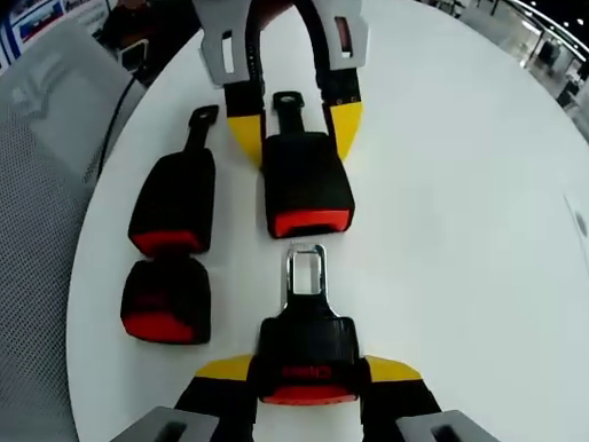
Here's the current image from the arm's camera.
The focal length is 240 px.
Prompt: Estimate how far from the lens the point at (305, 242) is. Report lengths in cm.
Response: roughly 15.6 centimeters

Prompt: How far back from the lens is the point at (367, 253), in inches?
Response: roughly 6.0 inches

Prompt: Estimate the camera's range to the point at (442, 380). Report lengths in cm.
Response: roughly 11.1 centimeters

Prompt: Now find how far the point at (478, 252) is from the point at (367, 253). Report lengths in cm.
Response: roughly 9.8 centimeters

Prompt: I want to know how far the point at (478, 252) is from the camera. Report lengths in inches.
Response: roughly 6.0 inches

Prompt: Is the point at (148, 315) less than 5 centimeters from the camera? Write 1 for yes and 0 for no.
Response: 0

